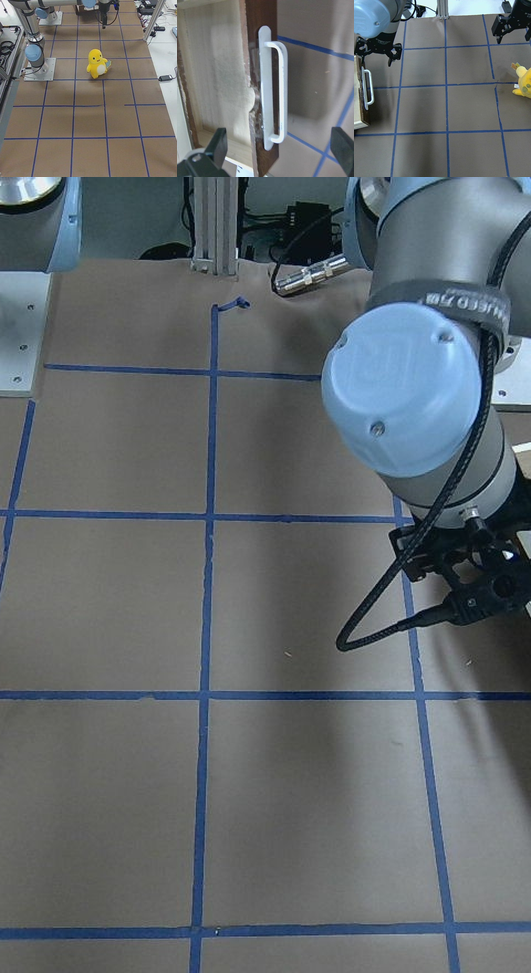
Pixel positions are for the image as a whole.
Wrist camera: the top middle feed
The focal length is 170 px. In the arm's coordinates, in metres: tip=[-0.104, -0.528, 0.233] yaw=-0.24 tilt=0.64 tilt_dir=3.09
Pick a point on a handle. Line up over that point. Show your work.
Handle: at (282, 89)
Going straight down, the gripper lands at: (344, 76)
Offset right in the picture ≈ -0.044 m
Offset up in the picture ≈ 0.010 m, after correcting for the viewing angle (in raw pixels, the point is below the landing spot)
Picture right, in the arm's axes = (cos(yaw), sin(yaw)) = (cos(-0.24), sin(-0.24)) = (0.971, -0.238)
Picture up, in the arm's axes = (-sin(yaw), cos(yaw)) = (0.238, 0.971)
Move = offset right * picture right + offset up * picture up = -0.044 * (0.971, -0.238) + 0.010 * (0.238, 0.971) = (-0.040, 0.020) m
New position = tip + move = (-0.104, -0.528) + (-0.040, 0.020) = (-0.144, -0.508) m
Length of the move = sqrt((-0.040)^2 + 0.020^2) = 0.045 m
Lined up to begin with (within 0.02 m)? 0.045 >= 0.02, so no
